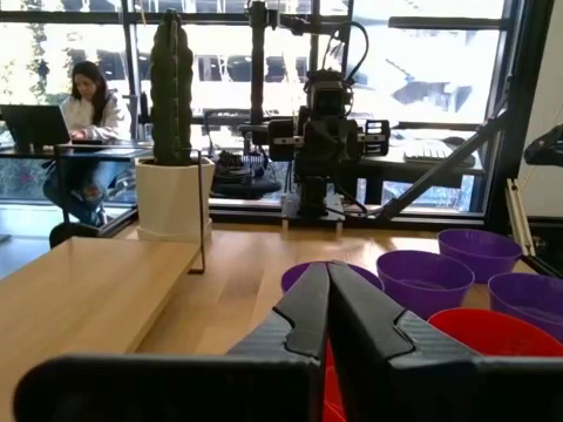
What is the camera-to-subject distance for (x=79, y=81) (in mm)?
2318

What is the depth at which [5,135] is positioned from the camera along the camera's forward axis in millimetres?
2150

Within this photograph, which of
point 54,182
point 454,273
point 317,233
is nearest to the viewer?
point 454,273

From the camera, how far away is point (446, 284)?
50.9 cm

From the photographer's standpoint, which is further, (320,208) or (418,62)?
(418,62)

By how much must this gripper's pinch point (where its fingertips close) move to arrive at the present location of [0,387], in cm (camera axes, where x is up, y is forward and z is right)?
(-11.3, 17.6, -22.3)

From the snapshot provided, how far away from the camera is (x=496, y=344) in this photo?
387mm

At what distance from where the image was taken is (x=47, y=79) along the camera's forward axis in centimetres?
306.6

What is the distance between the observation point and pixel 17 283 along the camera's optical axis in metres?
0.44

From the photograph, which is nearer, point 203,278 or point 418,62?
point 203,278

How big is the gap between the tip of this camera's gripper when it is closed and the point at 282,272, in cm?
46.6

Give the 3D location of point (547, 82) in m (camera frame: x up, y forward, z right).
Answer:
(0.767, 2.235, 1.587)

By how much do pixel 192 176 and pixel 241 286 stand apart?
18.9 cm

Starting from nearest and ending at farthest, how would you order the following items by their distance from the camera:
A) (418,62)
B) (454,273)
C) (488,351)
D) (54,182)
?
(488,351)
(454,273)
(54,182)
(418,62)

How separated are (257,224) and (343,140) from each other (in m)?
0.26

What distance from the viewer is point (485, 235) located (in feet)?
2.02

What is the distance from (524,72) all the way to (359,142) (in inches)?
13.11

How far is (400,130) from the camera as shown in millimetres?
3081

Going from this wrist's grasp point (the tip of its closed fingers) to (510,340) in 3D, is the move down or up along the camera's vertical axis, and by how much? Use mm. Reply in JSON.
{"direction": "down", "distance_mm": 113}

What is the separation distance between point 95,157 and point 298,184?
53.11 inches

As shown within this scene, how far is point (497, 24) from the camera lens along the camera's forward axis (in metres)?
2.78

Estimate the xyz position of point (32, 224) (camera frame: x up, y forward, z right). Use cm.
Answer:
(-9.5, 266.7, -175.3)

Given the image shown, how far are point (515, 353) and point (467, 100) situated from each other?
9.959 ft

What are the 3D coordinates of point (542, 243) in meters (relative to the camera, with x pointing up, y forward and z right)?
(-0.064, 0.744, 0.521)

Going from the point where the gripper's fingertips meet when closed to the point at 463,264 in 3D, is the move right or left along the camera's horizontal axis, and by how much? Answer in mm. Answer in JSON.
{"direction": "right", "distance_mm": 230}

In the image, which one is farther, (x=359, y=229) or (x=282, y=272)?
(x=359, y=229)

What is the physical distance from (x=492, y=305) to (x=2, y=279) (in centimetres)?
57.4
